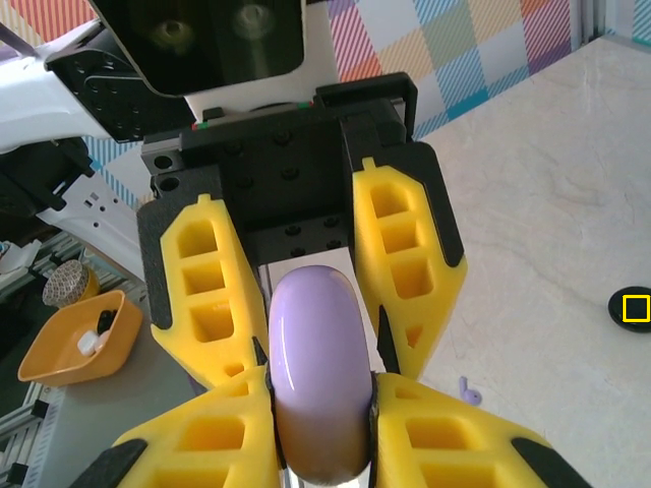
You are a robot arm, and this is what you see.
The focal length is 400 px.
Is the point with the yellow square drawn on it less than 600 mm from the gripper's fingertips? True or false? True
